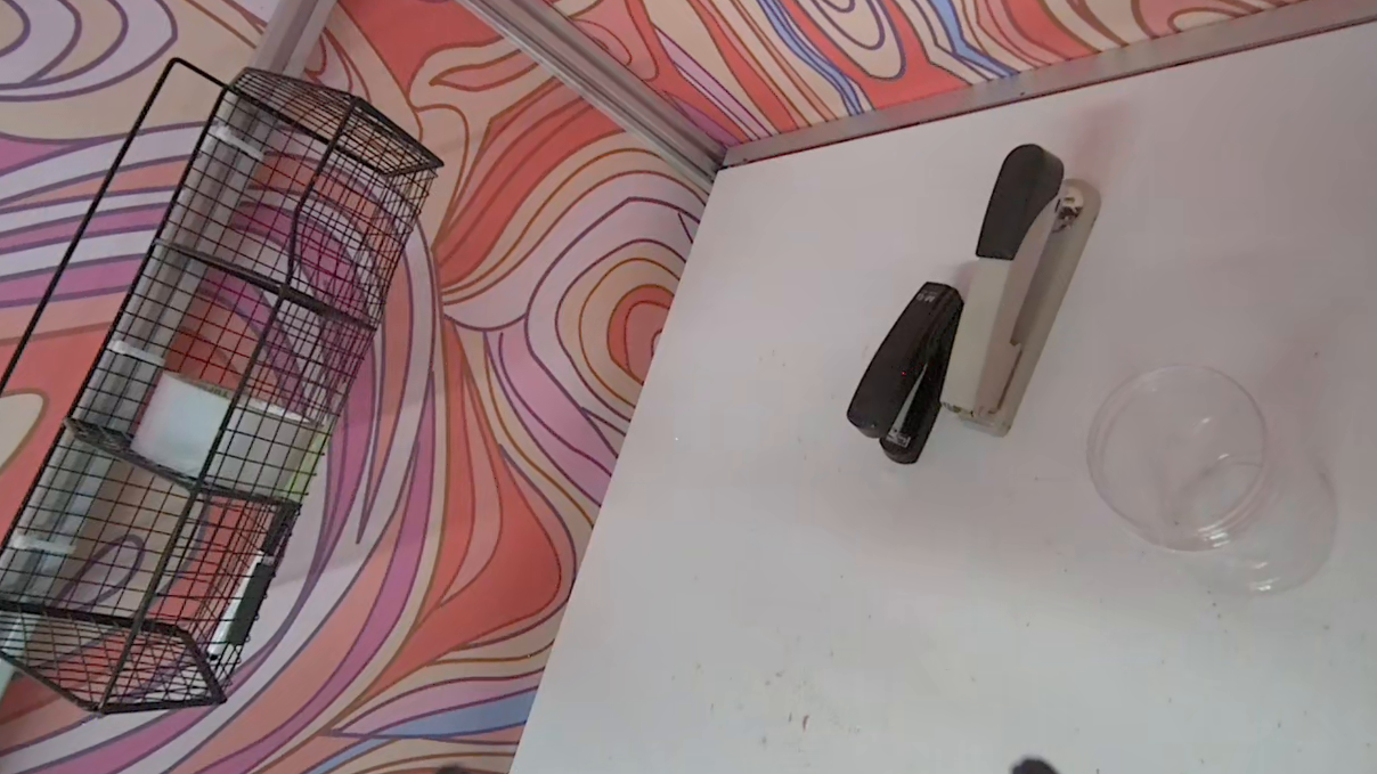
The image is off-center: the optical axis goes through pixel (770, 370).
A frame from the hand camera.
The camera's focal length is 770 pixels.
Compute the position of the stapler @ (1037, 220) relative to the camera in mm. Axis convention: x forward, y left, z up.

(436, -166, 79)

